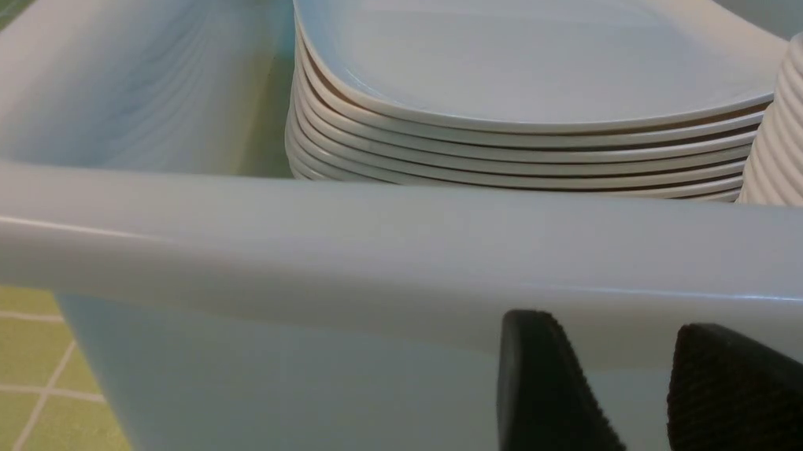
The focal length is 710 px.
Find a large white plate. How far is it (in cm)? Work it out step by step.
Position in the image: (539, 35)
Endpoints: (307, 40), (754, 25)
Size in the image = √((754 - 307)² + (40 - 25)²) = 447 px
Physical size ≈ 21.9 cm
Distance from the camera = focal length × physical size / size in the image = 710 × 21.9 / 447 = 34.8 cm
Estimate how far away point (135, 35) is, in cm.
24.7
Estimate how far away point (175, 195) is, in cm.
14.6
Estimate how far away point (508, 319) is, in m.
0.12
